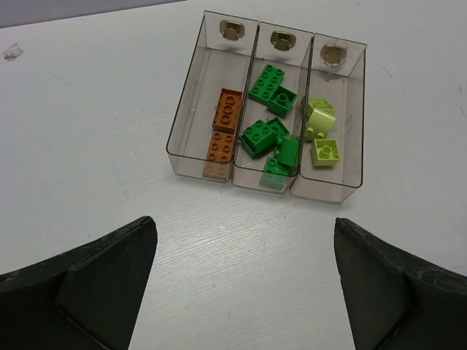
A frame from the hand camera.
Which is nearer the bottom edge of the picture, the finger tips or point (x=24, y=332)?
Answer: point (x=24, y=332)
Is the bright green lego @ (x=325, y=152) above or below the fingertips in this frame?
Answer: above
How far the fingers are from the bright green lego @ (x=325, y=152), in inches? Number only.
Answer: 12.2
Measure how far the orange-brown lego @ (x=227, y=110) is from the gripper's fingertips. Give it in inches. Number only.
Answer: 13.3
